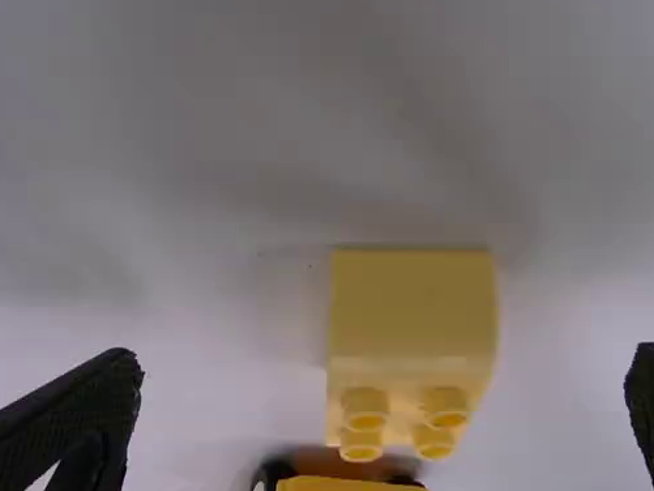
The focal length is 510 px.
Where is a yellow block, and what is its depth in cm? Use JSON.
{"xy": [413, 311], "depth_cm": 9.8}
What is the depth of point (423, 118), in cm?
8.1
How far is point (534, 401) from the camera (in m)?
0.154
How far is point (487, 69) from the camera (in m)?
0.076
